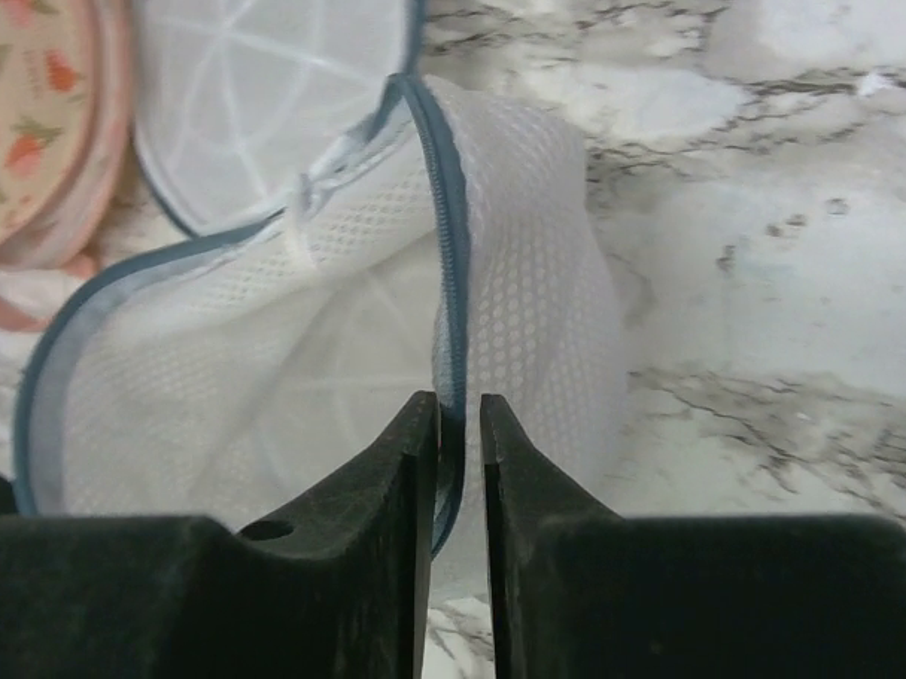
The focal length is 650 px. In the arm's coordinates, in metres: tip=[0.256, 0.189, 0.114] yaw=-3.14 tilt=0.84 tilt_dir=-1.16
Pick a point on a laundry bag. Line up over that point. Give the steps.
Laundry bag: pixel (391, 317)
Where the gripper would land: (456, 405)
Offset right in the image ~ -0.077 m
Offset up in the image ~ 0.007 m
Image right, in the arm's axes = (cos(yaw), sin(yaw)) = (cos(-3.14), sin(-3.14)) = (-1.000, -0.002)
Image up, in the arm's axes = (-sin(yaw), cos(yaw)) = (0.002, -1.000)
Move = offset right * image right + offset up * image up = -0.077 * (-1.000, -0.002) + 0.007 * (0.002, -1.000) = (0.077, -0.007) m
Goal = tip + move = (0.256, 0.189) + (0.077, -0.007) = (0.333, 0.182) m
Length of the move = sqrt(0.077**2 + (-0.007)**2) = 0.077 m
Lined up already (within 0.02 m)? 0.077 >= 0.02, so no
